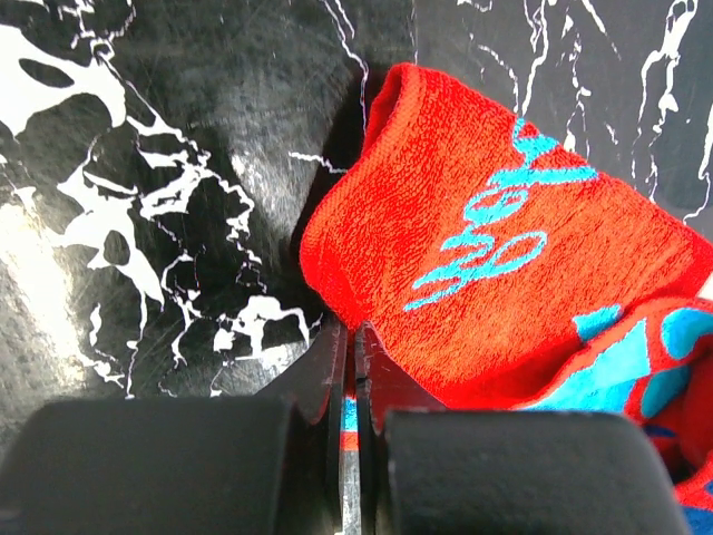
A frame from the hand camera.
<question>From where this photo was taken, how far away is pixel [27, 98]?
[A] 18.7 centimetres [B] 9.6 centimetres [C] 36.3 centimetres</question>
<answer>[B] 9.6 centimetres</answer>
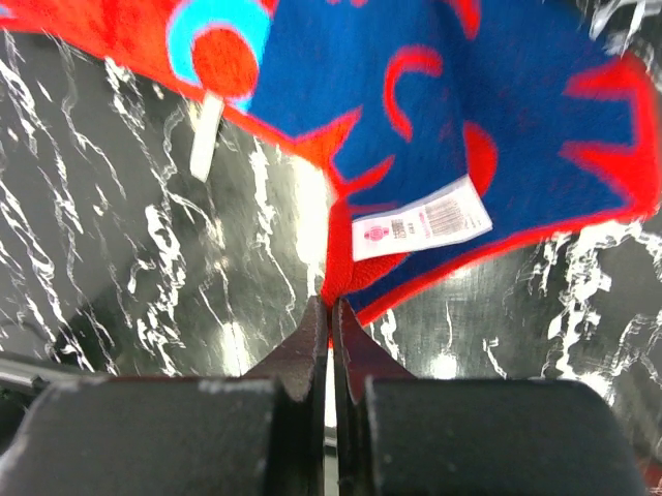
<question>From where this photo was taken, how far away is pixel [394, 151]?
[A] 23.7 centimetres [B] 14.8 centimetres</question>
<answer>[A] 23.7 centimetres</answer>
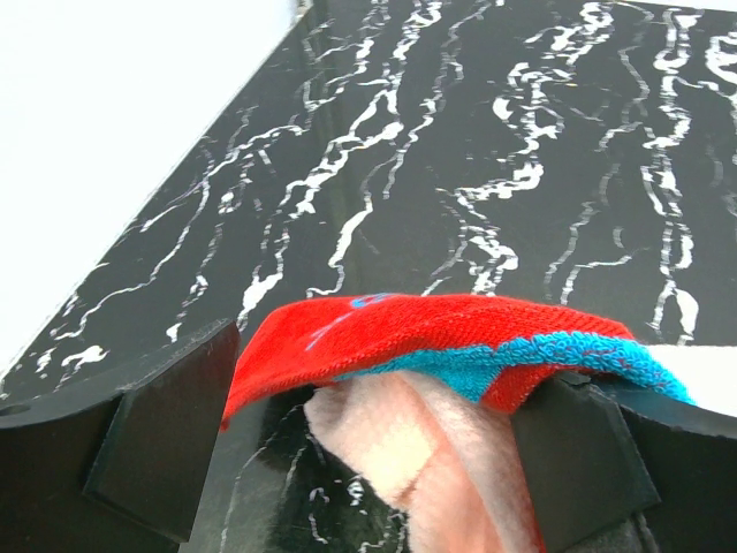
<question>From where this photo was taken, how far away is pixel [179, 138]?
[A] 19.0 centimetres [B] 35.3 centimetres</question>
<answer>[B] 35.3 centimetres</answer>
